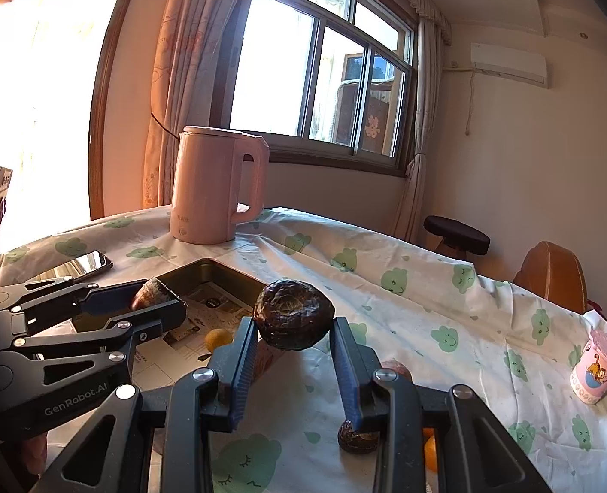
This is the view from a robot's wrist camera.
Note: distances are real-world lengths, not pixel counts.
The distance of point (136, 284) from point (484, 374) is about 0.37 m.
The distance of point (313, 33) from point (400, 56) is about 1.14 m.
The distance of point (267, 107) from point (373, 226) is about 1.31 m.
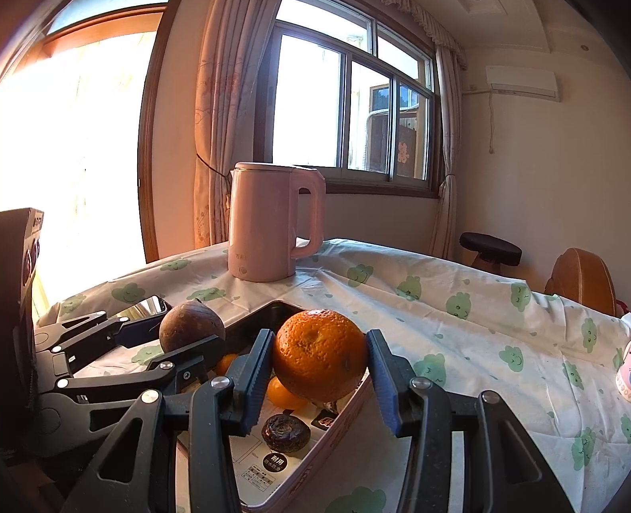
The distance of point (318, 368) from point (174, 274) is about 0.42 m.
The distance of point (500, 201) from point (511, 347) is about 2.28 m.
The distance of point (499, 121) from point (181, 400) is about 2.80 m.
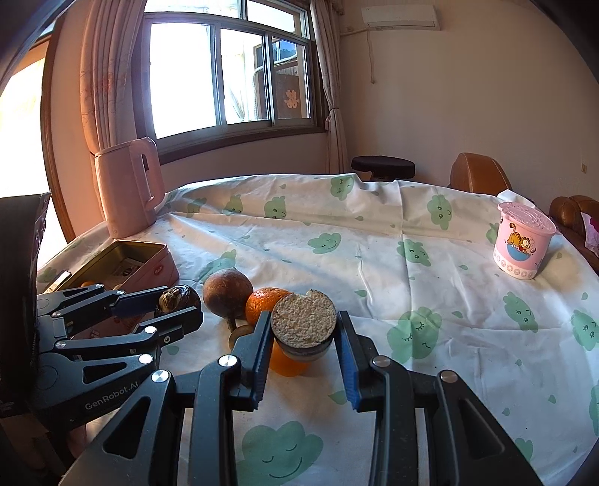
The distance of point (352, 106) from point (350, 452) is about 2.70 m.
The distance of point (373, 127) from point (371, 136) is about 0.11 m.
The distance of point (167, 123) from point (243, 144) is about 0.57 m.
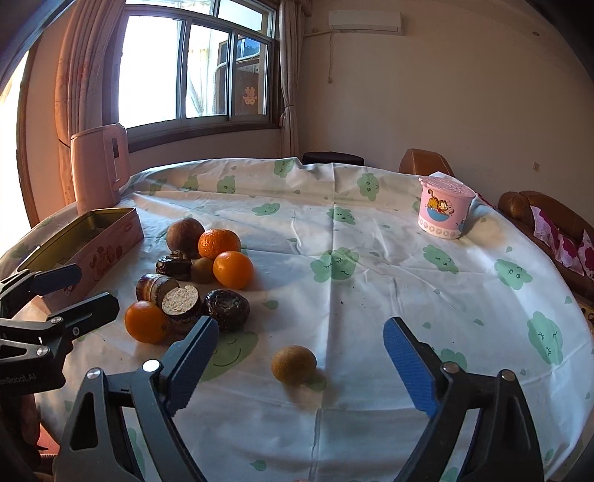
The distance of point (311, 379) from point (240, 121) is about 2.10 m.
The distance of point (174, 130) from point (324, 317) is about 1.58 m.
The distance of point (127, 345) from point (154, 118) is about 1.57 m.
